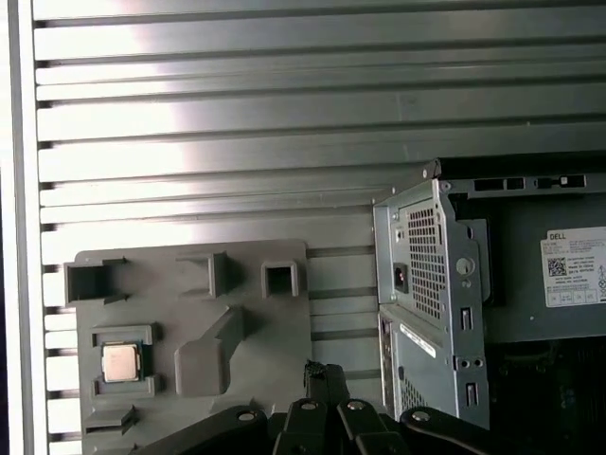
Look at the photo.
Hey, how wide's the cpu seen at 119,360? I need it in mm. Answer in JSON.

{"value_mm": 34}

